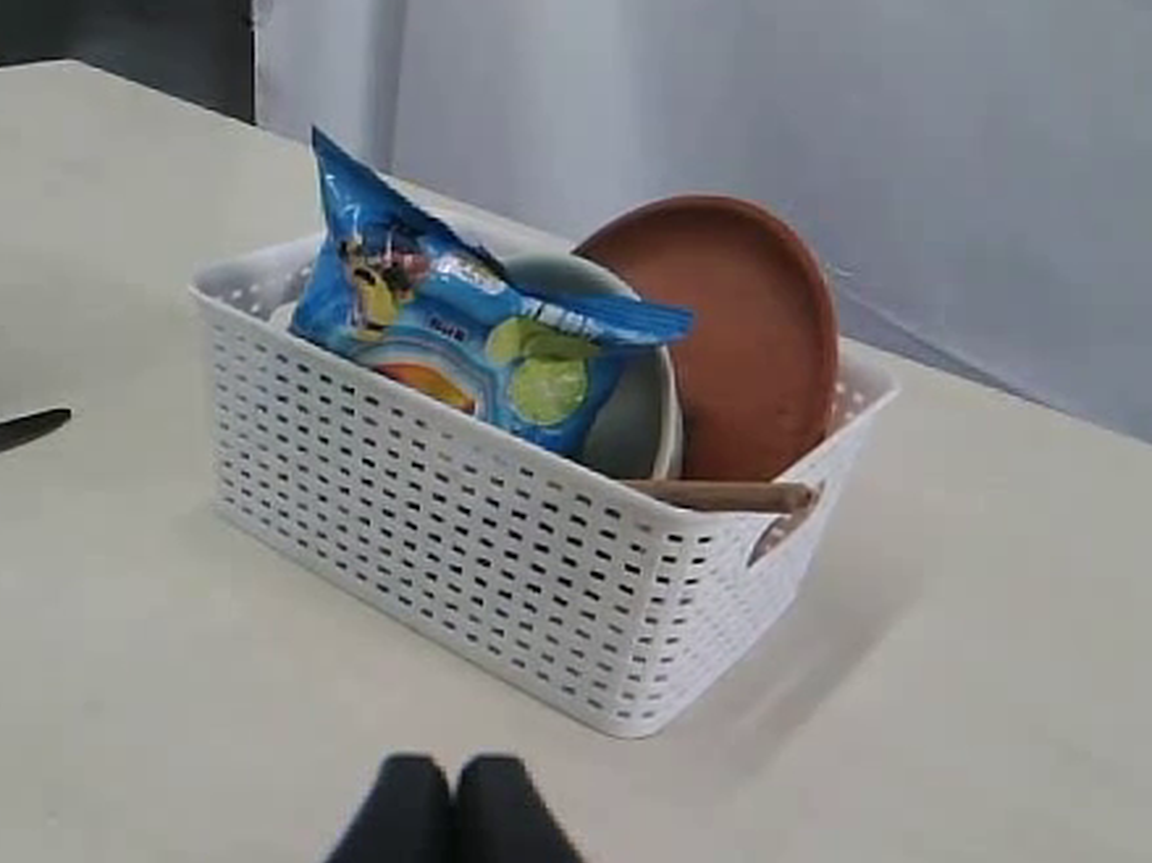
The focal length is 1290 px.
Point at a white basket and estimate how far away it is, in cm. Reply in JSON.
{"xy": [596, 596], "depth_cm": 38.2}
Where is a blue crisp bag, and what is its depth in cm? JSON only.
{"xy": [405, 300], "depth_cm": 40.0}
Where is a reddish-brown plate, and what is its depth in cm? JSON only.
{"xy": [754, 360], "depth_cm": 43.6}
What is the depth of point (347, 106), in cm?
112.4
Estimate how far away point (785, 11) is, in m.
0.903
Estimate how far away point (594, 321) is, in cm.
38.1
